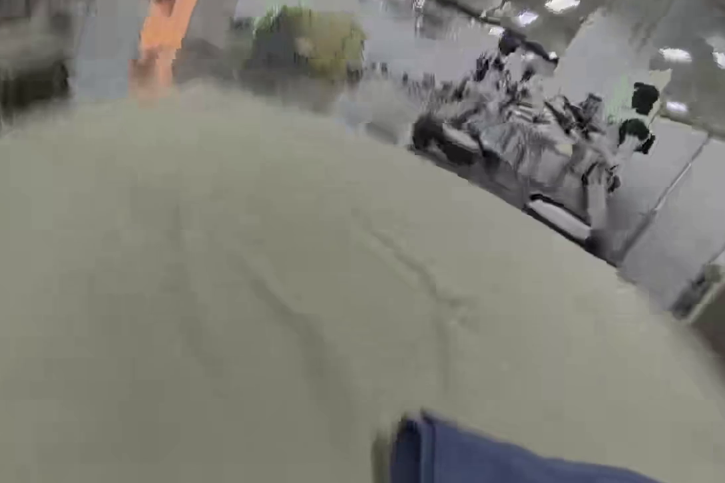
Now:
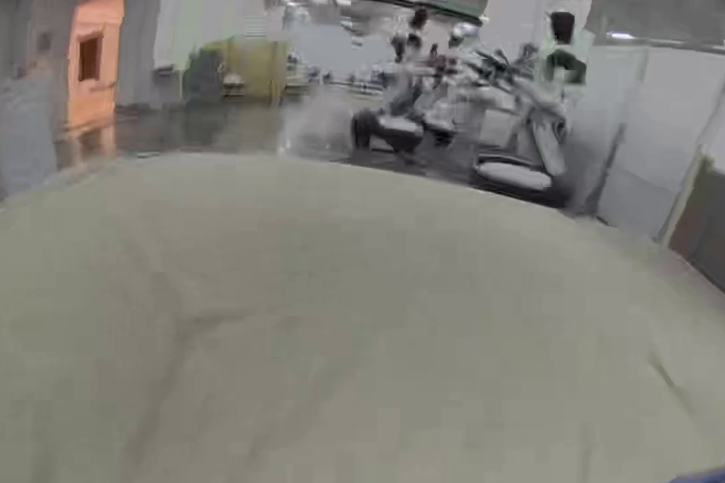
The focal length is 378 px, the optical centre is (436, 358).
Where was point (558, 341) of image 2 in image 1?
[655, 387]
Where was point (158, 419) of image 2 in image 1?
[468, 382]
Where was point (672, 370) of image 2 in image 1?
[713, 427]
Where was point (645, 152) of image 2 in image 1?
[678, 230]
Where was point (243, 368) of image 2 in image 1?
[506, 355]
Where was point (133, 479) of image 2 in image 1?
[473, 431]
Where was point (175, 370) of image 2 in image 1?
[457, 341]
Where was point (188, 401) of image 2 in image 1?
[483, 372]
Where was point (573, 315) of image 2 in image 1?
[656, 369]
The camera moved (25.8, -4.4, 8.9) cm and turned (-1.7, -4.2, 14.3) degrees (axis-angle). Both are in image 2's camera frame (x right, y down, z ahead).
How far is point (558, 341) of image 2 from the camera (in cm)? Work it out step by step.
In image 1: (655, 387)
Lens distortion: too large to triangulate
Depth by eye ≈ 45.4 cm
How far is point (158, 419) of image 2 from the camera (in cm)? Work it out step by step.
In image 1: (468, 382)
Lens distortion: too large to triangulate
Depth by eye ≈ 22.9 cm
